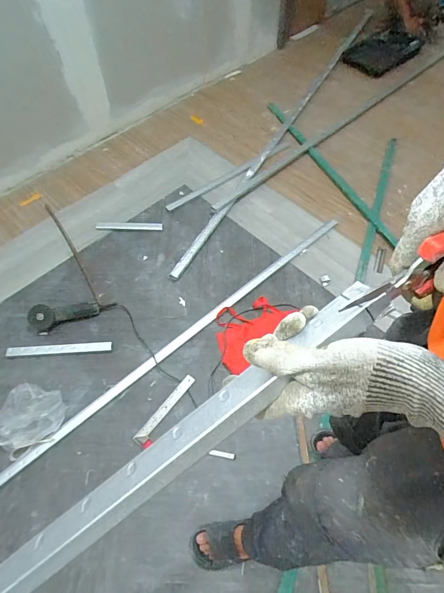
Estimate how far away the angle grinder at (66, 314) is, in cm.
158.7
